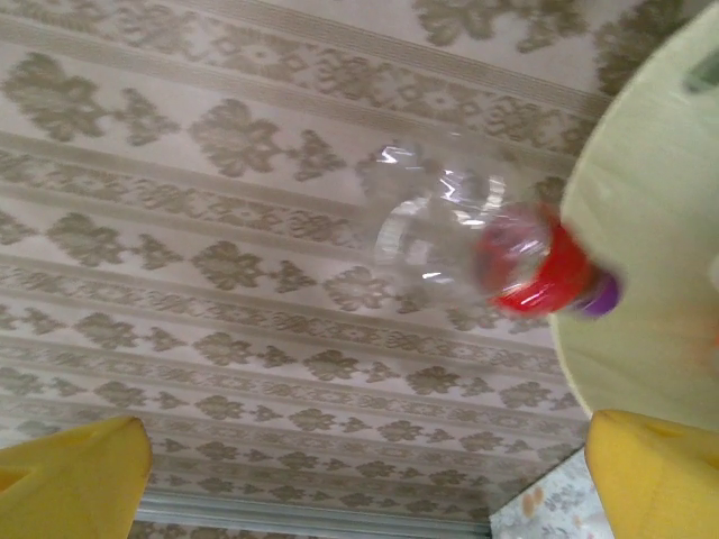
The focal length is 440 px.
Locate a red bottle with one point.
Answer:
(483, 254)

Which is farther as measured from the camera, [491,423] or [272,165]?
[491,423]

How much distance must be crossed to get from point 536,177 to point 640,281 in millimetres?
116

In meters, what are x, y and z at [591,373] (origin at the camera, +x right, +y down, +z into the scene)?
(0.159, 0.072, 0.302)

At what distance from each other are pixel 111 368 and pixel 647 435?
62.4cm

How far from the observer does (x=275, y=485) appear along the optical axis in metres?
0.81

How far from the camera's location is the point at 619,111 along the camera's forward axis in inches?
12.10

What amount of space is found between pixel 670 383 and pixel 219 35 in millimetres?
401

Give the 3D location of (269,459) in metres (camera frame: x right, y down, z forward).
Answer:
(-0.159, 0.324, 0.742)

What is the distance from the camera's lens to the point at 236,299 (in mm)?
476

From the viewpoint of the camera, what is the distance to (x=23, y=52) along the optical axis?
12.05 inches

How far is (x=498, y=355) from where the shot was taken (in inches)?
21.24

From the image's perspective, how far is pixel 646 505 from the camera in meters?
0.08

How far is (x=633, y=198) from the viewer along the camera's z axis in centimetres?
33.7

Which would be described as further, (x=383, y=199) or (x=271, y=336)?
(x=271, y=336)

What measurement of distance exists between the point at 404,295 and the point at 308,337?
0.13 meters

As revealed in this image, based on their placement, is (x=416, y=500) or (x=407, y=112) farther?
(x=416, y=500)

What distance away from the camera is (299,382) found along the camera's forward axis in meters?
0.58
